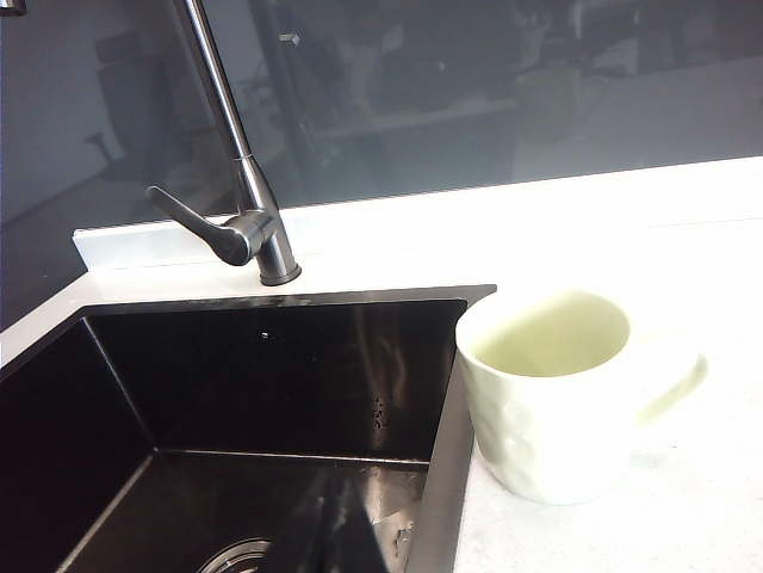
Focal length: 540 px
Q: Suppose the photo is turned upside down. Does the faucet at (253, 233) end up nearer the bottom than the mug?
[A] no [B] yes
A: [B] yes
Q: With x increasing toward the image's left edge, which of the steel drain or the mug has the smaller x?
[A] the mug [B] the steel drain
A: [A] the mug
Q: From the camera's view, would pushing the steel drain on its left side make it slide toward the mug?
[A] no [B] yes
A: [B] yes
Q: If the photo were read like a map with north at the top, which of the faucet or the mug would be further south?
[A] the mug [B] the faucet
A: [A] the mug
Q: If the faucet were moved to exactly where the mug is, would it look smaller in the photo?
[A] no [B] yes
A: [A] no
